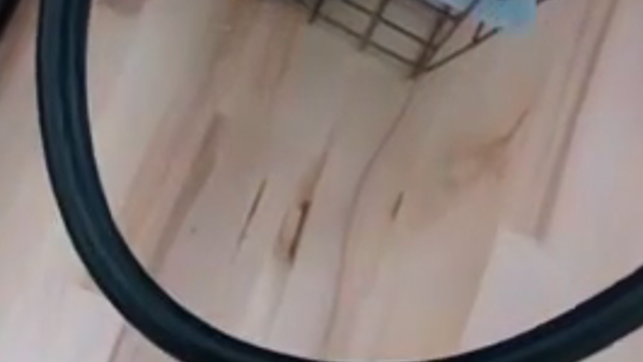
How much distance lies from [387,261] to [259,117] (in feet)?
0.27

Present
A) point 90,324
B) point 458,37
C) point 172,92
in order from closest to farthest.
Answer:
point 90,324, point 172,92, point 458,37

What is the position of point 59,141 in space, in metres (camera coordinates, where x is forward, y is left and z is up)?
(0.097, 0.033, 0.005)

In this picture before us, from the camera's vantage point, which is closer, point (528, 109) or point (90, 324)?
point (90, 324)

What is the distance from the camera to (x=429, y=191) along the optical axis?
1.130 ft

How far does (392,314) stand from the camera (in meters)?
0.32

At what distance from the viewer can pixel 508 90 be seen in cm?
36.7

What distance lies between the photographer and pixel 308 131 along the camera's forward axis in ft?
1.12

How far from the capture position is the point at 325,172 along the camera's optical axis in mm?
338

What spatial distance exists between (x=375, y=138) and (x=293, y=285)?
0.07 metres

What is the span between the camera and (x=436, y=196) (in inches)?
13.55

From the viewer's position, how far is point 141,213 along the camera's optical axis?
316 millimetres

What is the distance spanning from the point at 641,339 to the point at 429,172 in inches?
4.52

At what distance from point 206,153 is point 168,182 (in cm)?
2.1

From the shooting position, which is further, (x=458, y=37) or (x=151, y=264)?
(x=458, y=37)

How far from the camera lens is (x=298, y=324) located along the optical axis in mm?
315

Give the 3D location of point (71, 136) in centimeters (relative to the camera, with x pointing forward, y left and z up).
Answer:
(9.8, 3.2, 0.6)

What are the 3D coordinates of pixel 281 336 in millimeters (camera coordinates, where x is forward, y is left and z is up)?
(312, 16, -63)

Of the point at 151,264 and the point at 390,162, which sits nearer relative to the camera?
the point at 151,264

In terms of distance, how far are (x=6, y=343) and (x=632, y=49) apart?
12.04 inches

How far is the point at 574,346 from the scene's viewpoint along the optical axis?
9.8 cm

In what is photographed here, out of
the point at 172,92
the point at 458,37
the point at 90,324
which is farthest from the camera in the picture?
the point at 458,37

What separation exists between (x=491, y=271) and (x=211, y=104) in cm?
13.8
